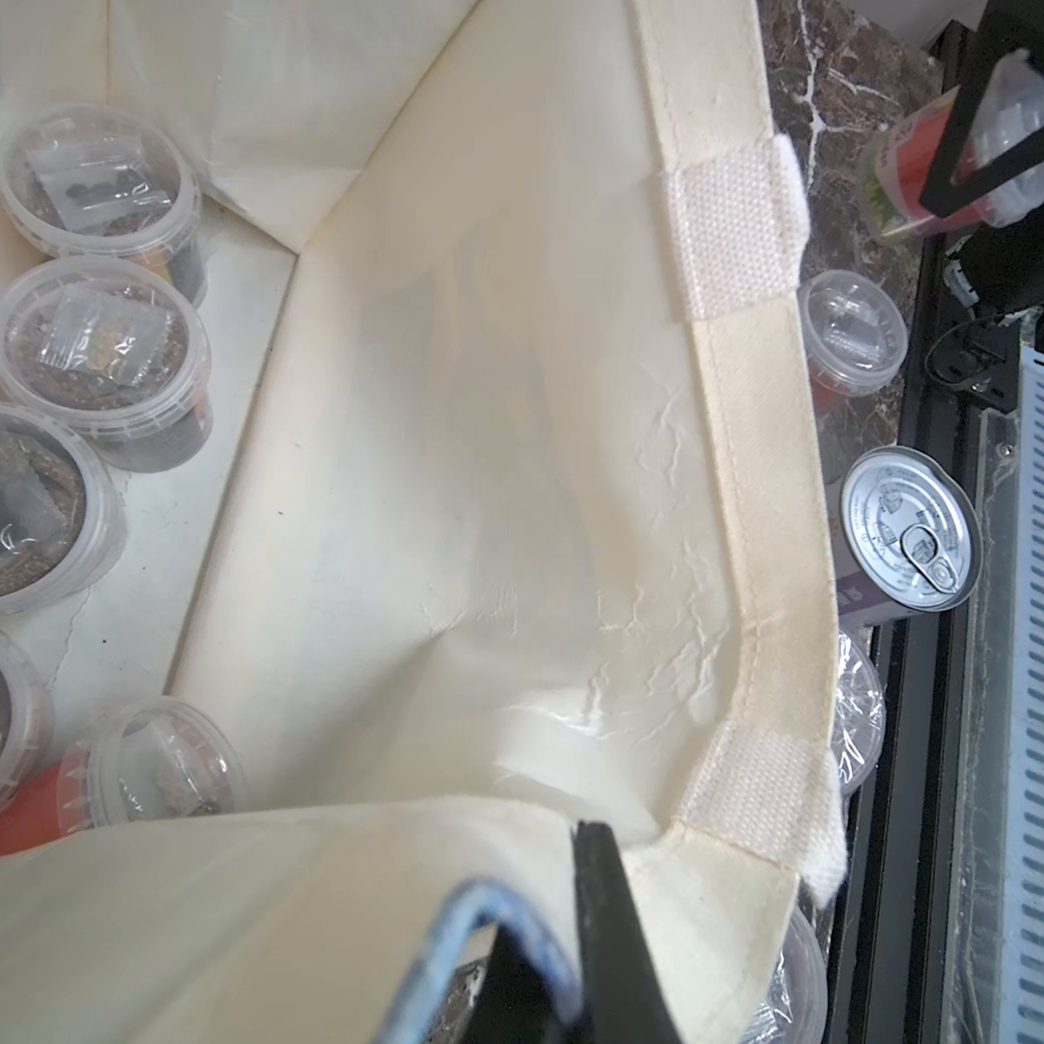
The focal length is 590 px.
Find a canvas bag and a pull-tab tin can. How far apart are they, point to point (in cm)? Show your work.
Canvas bag: pixel (448, 621), depth: about 25.5 cm
Pull-tab tin can: pixel (900, 512), depth: about 27.3 cm
Offset across the image: about 21.2 cm
Depth offset = 27.3 - 25.5 = 1.8 cm
Total distance = sqrt(offset across the image^2 + depth offset^2) = sqrt(21.2^2 + 1.8^2) = 21.3 cm
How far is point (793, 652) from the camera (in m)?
0.154
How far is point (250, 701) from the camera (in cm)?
24.7
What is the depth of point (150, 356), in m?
0.232
